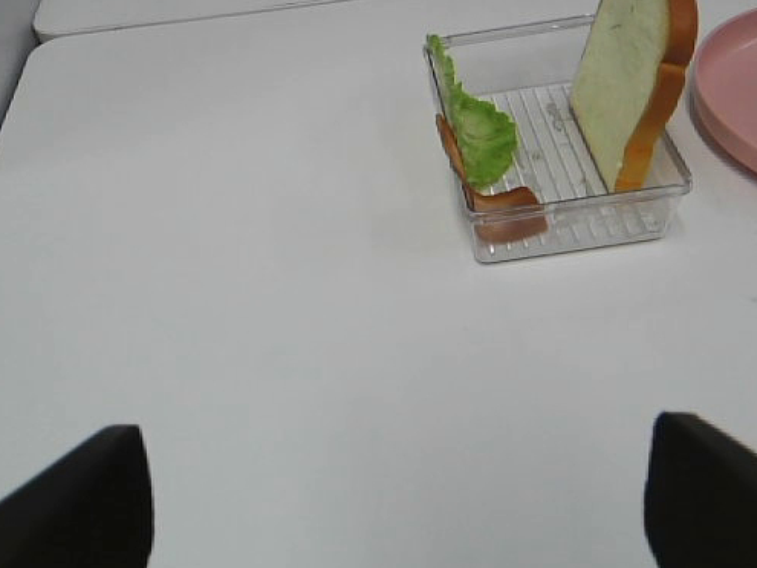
**Question:** Which way must the orange crust near (682, 11) move to reach the lettuce leaf near (482, 129), left or right?
Options: right | left
**Answer:** left

**Question:** which way does the lettuce leaf near (482, 129) need to move to get to the bread slice near (629, 83)? left or right?
Options: left | right
**Answer:** right

**Question:** Which way, up or down in the image, would the orange crust near (682, 11) have to slide to end up at the lettuce leaf near (482, 129)?
Options: down | up
**Answer:** down

**Question:** So the gripper's too close to the bread slice near (629, 83) — which way should it move in the image, up or down?
Options: down | up
**Answer:** down

